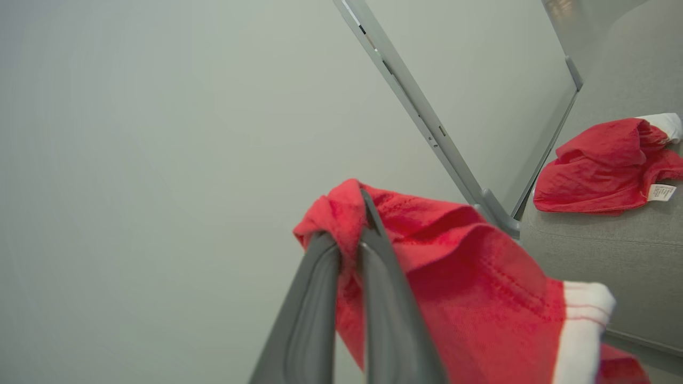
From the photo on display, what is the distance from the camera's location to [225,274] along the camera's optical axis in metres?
0.456

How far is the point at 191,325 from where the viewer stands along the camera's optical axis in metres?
0.426

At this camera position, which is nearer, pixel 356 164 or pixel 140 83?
pixel 140 83

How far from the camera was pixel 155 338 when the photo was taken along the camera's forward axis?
0.398 metres

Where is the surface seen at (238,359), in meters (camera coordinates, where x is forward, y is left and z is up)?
(0.463, 0.191, -0.328)

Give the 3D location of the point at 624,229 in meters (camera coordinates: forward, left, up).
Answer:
(0.374, -0.429, -0.075)

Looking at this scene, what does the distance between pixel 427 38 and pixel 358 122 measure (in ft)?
1.209

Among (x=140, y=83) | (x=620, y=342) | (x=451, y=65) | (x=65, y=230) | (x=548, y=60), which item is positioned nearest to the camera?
(x=65, y=230)

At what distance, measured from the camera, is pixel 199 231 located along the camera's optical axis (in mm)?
436

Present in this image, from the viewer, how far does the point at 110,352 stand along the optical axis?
0.365 metres

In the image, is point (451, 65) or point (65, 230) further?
point (451, 65)

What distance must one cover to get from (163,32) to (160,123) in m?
0.150

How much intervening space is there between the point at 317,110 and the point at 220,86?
192 mm

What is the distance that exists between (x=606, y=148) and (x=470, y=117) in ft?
1.594

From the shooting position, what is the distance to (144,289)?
0.392m

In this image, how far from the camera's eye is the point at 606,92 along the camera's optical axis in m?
0.601

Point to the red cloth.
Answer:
[469,266]

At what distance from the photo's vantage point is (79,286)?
349mm
